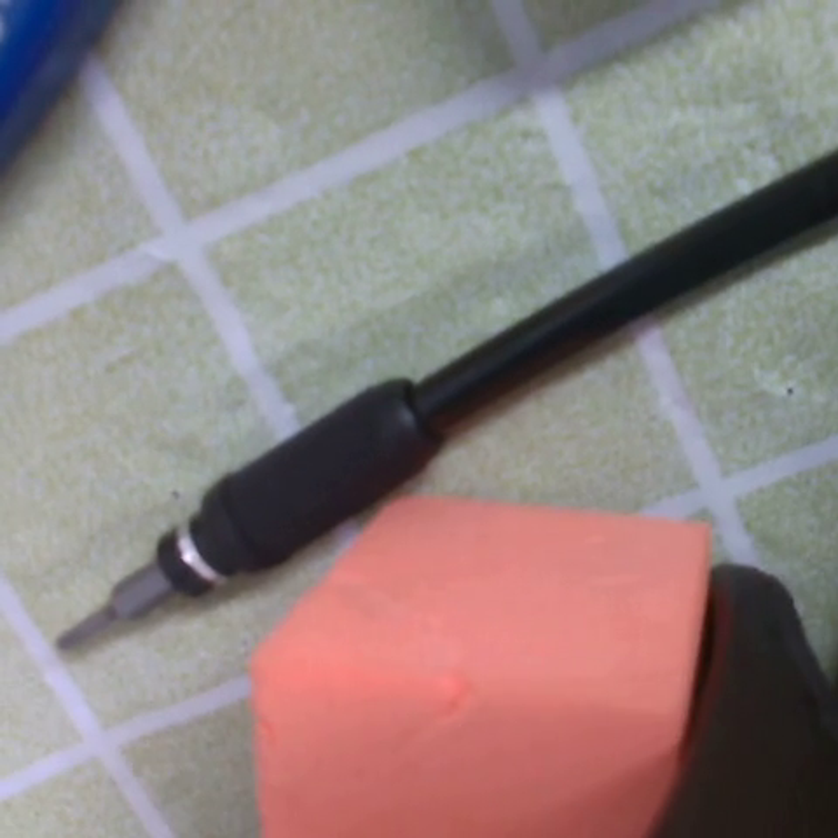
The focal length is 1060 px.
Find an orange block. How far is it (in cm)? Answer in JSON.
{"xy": [482, 680], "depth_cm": 8.3}
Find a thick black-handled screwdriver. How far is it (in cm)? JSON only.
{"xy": [276, 505], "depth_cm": 10.7}
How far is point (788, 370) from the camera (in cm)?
11.1
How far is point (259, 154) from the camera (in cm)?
10.6
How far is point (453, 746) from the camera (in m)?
0.085
